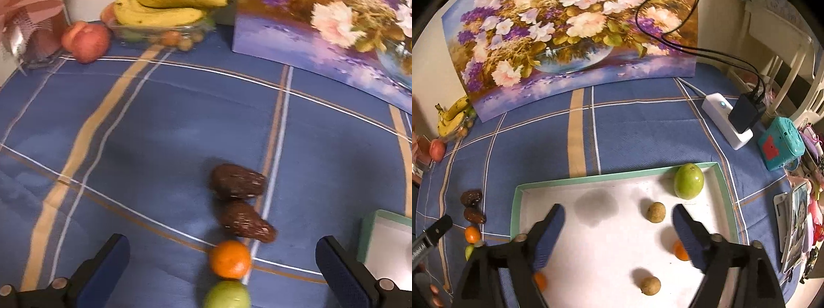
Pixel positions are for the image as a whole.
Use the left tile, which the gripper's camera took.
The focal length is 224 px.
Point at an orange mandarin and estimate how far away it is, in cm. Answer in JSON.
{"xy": [230, 260], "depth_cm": 17.3}
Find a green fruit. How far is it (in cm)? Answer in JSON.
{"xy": [226, 307], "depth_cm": 14.9}
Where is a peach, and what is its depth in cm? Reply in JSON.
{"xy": [86, 41], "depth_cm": 29.1}
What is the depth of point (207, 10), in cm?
29.8
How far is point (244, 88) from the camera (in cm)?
29.1
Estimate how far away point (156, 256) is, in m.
0.195
